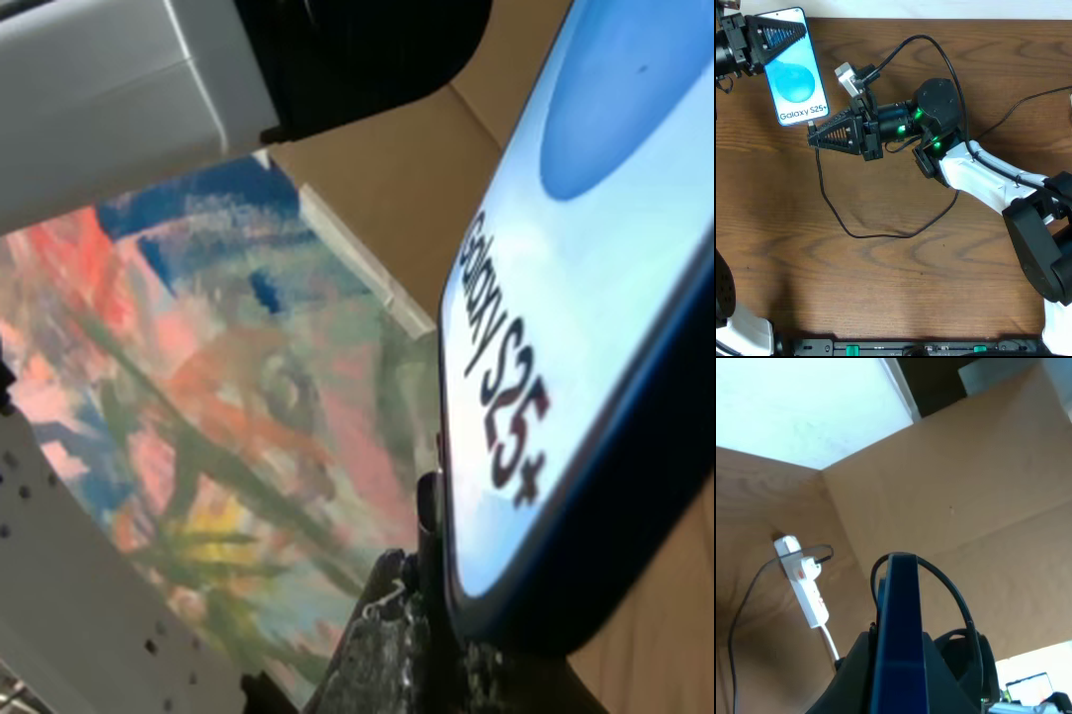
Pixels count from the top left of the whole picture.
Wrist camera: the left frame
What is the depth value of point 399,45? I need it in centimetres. 17 cm
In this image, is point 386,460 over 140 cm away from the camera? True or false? false
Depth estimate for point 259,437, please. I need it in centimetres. 108 cm
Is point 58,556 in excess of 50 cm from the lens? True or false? false
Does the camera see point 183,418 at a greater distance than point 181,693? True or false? true
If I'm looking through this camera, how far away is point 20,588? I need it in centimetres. 29 cm
